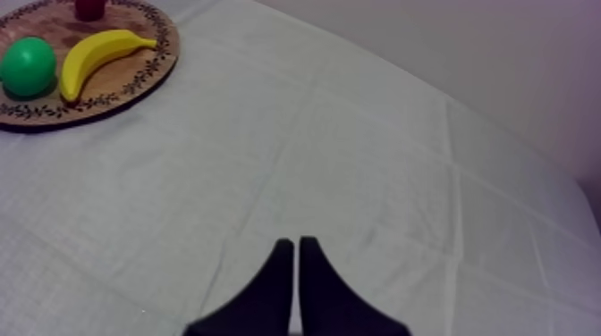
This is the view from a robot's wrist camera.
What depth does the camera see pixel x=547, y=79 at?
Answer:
517 mm.
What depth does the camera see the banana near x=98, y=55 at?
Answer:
372 mm.
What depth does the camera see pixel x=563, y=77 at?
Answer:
506 mm.
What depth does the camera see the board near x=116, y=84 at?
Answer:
372 mm.
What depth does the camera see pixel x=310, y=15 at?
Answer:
601 mm.
